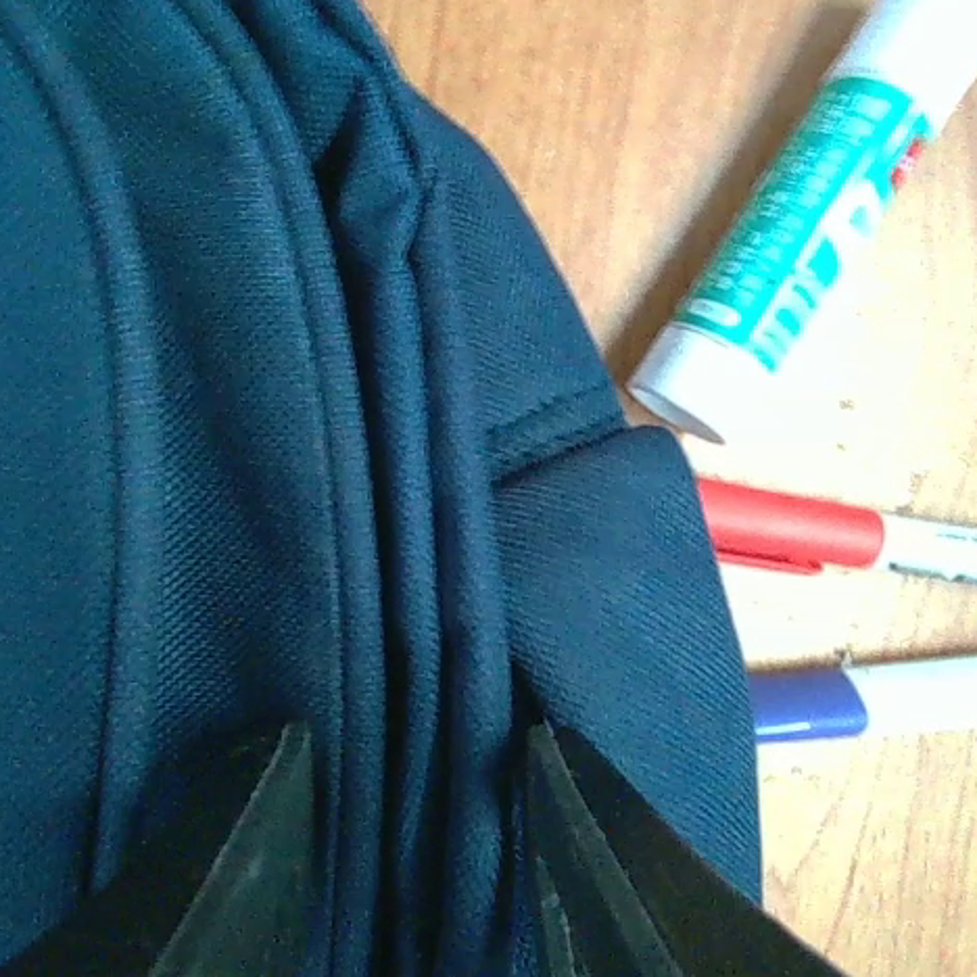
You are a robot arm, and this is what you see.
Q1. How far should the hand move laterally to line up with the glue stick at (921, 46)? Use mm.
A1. 81 mm to the right

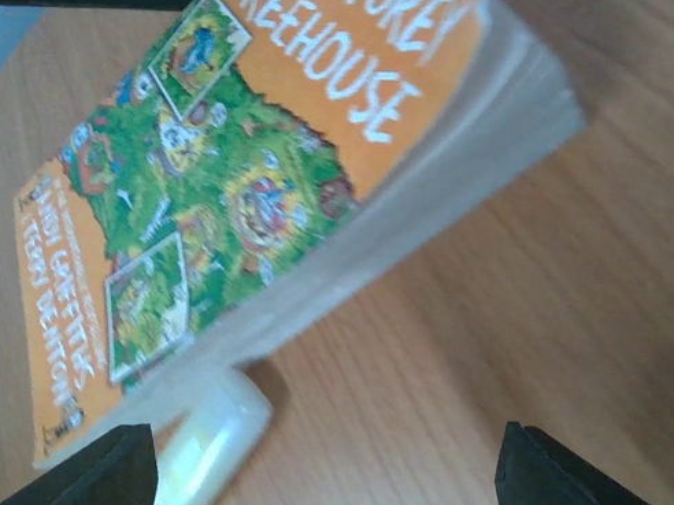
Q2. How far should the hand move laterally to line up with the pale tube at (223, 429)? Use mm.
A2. 31 mm to the left

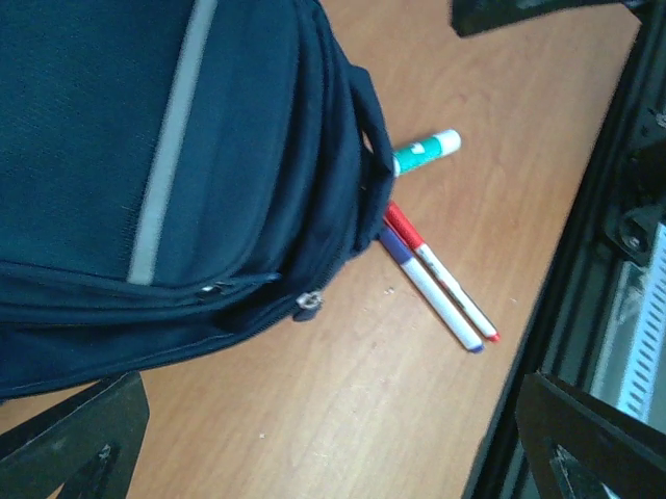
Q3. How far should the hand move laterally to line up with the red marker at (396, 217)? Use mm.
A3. 50 mm to the right

